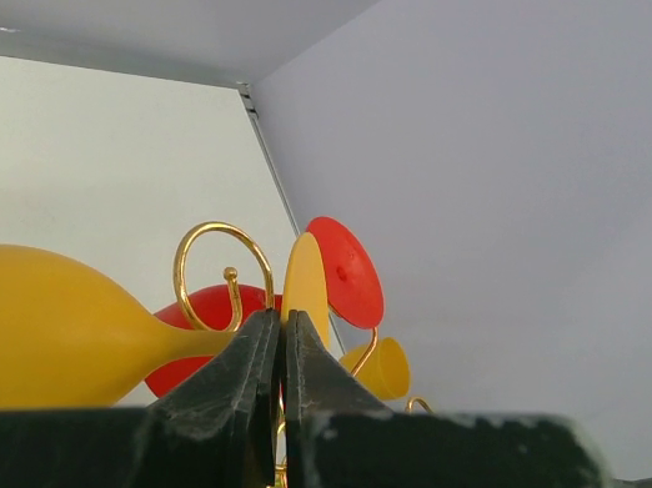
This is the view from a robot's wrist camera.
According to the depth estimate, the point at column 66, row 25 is 57.1 centimeters from the camera.
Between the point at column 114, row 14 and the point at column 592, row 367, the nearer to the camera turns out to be the point at column 114, row 14.
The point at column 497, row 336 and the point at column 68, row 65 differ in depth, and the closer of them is the point at column 68, row 65.
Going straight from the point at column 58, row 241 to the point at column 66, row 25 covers 26.8 centimeters.
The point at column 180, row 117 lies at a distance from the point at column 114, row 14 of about 17.1 centimeters.
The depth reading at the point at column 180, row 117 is 72.5 centimeters.
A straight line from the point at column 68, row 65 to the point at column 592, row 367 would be 85.5 centimeters long.
